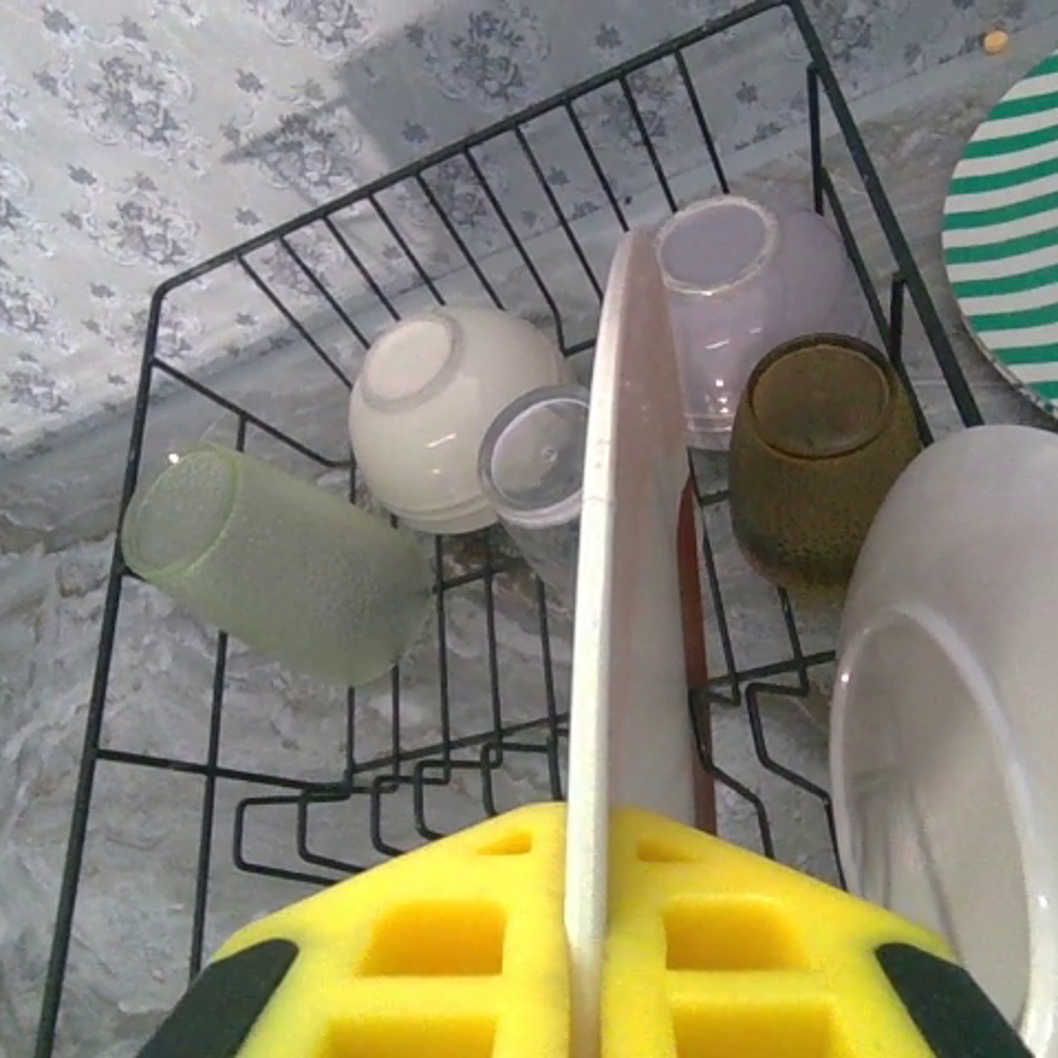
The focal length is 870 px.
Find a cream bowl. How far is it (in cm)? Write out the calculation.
Location: (439, 375)
Edge pixels: (392, 509), (496, 312)
Size in pixels = sqrt((496 - 392)^2 + (509 - 312)^2) = 223 px
Physical size: about 10.0 cm
Depth = focal length * physical size / size in pixels = 870 * 10.0 / 223 = 39.0 cm
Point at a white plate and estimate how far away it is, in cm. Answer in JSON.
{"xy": [1052, 699], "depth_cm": 16.1}
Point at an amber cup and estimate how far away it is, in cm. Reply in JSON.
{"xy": [825, 435], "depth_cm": 27.1}
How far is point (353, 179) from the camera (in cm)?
49.7
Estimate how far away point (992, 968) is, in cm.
17.9
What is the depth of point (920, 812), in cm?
21.3
